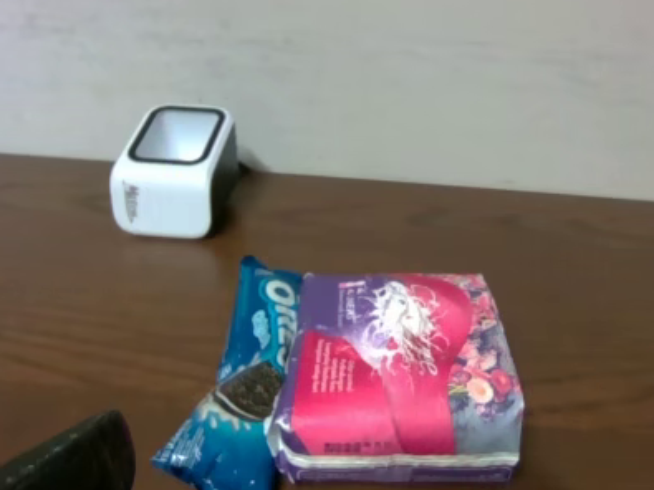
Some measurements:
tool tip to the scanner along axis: 37.0 cm
